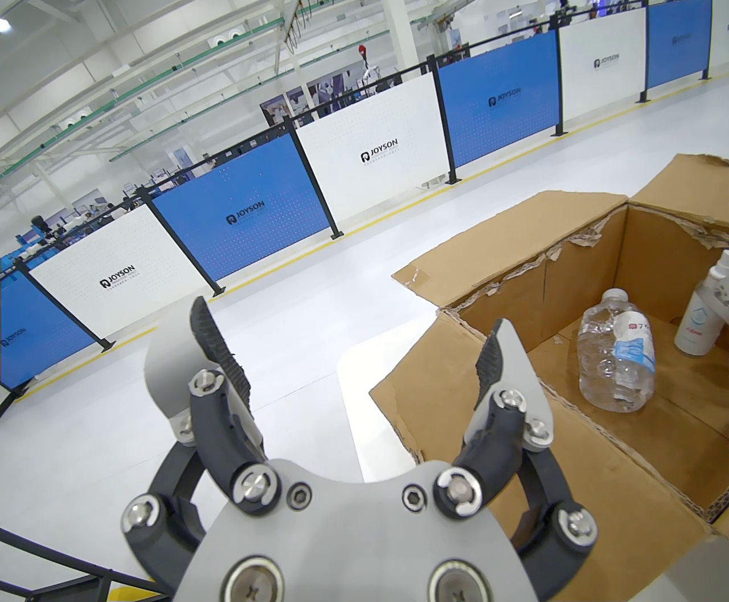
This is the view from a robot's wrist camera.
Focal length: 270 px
<question>The spot at pixel [162, 416] closer than 0.8 m to the lens?</question>
<answer>no</answer>
<question>The spot at pixel [211, 297] closer than 1.6 m to the lens?</question>
<answer>no</answer>
<question>The spot at pixel [185, 29] closer than 3 m to the lens?</question>
<answer>no</answer>
<question>The spot at pixel [267, 385] closer than 3.4 m to the lens?</question>
<answer>yes</answer>
<question>The spot at pixel [134, 61] closer than 5 m to the lens?</question>
<answer>no</answer>
<question>The spot at pixel [188, 146] closer than 6 m to the lens?</question>
<answer>no</answer>
<question>I want to know how far the spot at pixel [602, 68] is from the camera.</question>
<answer>From where the picture was taken, the spot at pixel [602, 68] is about 2.68 m away.</answer>
<question>Taking depth into account, what's the distance between the spot at pixel [188, 146] and the spot at pixel [162, 416]?</question>
<answer>distance from the spot at pixel [188, 146] to the spot at pixel [162, 416] is roughly 8.87 m</answer>
